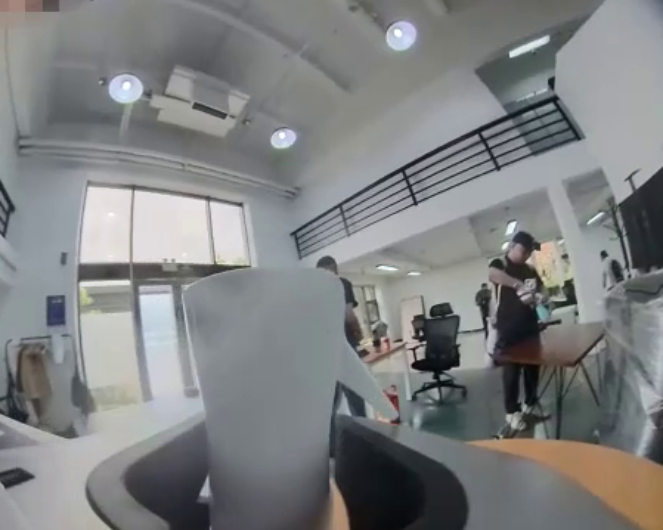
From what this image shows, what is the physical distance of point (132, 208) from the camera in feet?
12.812

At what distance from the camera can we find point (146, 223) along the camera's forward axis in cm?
412.4

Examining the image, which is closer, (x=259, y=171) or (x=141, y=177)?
(x=141, y=177)

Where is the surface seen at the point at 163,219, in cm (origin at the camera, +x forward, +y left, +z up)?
(448.7, 402.7, 129.5)

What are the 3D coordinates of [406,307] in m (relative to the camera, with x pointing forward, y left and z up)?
(10.216, -3.498, -1.879)

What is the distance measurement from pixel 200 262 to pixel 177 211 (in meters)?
1.496

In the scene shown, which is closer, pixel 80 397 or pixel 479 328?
pixel 80 397

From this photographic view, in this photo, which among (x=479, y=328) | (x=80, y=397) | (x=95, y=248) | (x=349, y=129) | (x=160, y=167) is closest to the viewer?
(x=80, y=397)

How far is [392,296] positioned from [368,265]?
4307 mm

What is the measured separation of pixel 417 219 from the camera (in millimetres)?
5012

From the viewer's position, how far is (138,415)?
1102 mm

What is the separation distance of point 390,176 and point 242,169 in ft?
13.544

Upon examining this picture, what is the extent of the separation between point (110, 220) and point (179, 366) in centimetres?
374.4

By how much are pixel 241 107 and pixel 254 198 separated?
110.89 inches

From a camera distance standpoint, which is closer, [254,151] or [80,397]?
[80,397]

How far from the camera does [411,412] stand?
2.743m

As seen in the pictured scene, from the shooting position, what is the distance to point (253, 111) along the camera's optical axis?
17.349 feet

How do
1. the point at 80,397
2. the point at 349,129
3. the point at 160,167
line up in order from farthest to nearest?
the point at 349,129 → the point at 160,167 → the point at 80,397

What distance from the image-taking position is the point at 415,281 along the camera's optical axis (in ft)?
33.358

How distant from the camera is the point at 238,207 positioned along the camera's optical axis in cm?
652.2

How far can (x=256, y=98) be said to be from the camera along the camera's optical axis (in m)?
4.963

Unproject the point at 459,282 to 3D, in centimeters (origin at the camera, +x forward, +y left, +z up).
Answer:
(908.7, -536.7, -59.5)

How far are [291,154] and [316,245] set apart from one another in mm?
3309
